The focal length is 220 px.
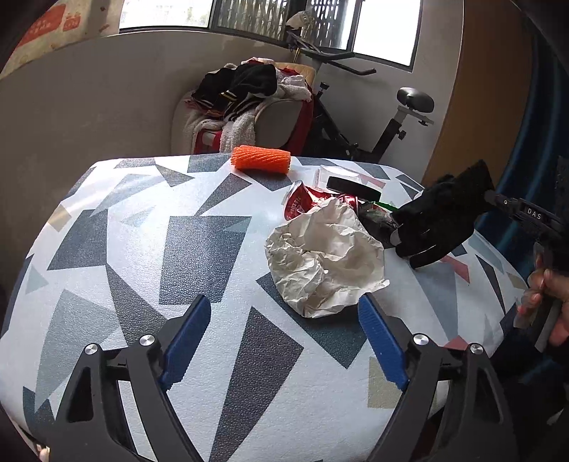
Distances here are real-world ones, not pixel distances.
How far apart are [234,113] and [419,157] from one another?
101.9 cm

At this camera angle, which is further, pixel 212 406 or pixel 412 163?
pixel 412 163

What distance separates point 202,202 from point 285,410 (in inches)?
11.72

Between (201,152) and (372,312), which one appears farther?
(201,152)

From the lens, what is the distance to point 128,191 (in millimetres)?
317

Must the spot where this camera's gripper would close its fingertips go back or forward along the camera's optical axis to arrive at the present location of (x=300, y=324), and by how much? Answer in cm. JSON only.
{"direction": "forward", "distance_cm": 6.2}

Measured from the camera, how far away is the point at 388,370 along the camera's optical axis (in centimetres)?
7.2

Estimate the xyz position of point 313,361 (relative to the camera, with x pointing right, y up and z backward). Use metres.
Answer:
(0.026, -0.107, -0.164)

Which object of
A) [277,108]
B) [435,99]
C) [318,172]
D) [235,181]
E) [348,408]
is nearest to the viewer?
[348,408]

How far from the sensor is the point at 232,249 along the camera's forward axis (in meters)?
0.25

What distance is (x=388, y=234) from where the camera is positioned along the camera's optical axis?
0.937 ft

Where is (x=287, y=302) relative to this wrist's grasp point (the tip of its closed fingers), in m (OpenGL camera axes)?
(0.005, -0.027, -0.068)

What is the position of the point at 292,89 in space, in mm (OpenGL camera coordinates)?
(40, 624, -779)

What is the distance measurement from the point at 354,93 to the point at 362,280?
1.40 meters

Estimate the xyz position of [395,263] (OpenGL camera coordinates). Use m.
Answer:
(0.156, -0.038, -0.275)

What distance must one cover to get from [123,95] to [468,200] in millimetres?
1230

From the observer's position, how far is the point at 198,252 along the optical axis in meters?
0.24

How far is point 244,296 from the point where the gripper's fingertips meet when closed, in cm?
8.9

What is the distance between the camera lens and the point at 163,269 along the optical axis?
212 mm

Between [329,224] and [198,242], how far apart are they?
0.16 meters

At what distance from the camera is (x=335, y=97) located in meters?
1.23

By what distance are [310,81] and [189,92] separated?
24.38 inches

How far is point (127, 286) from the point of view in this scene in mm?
184

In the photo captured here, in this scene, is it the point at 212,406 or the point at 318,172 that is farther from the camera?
the point at 318,172

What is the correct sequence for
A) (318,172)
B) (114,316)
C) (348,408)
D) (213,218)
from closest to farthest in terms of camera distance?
(348,408) → (114,316) → (213,218) → (318,172)

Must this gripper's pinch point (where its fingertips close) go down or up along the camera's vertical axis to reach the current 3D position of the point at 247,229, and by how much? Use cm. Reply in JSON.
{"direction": "up", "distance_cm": 4.4}

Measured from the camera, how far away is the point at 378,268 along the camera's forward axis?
0.688 ft
